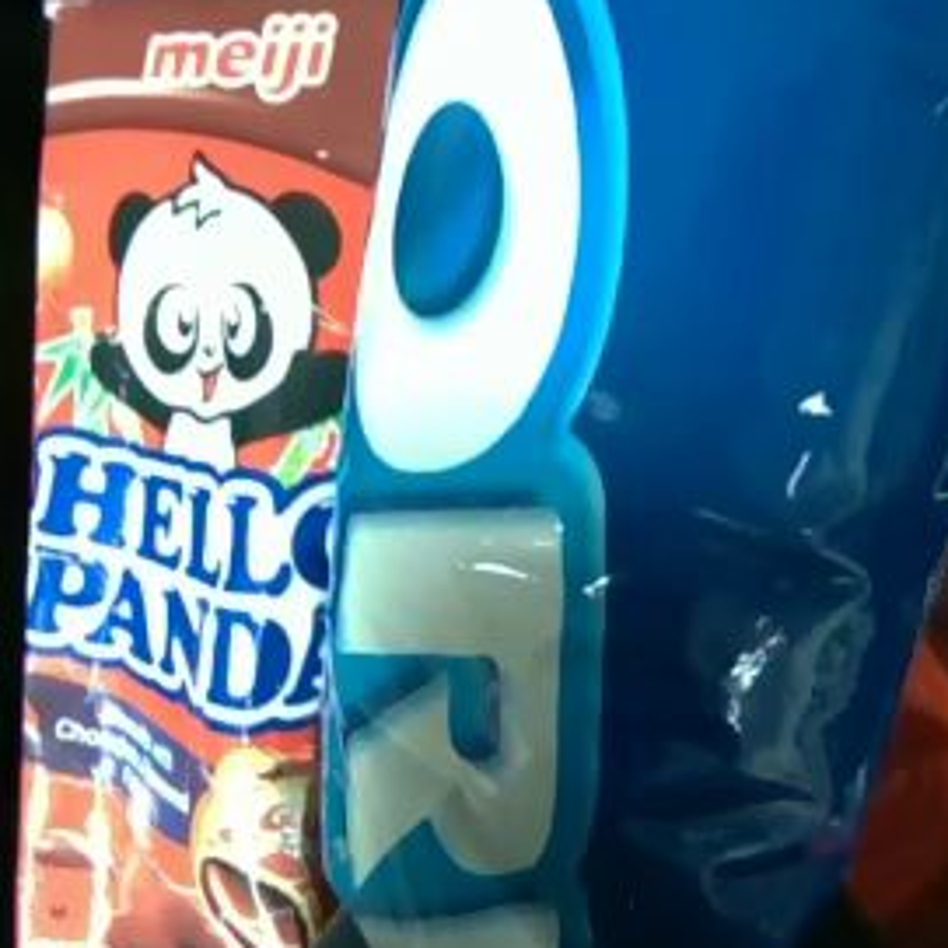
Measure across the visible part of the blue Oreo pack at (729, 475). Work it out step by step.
True size ≈ 3.5 cm
Edge pixels: (354, 361), (946, 542)
Apparent size = sqrt((946 - 354)^2 + (542 - 361)^2) = 619 px
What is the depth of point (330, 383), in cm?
11.3
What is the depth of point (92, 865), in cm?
13.3
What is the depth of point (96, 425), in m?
0.128
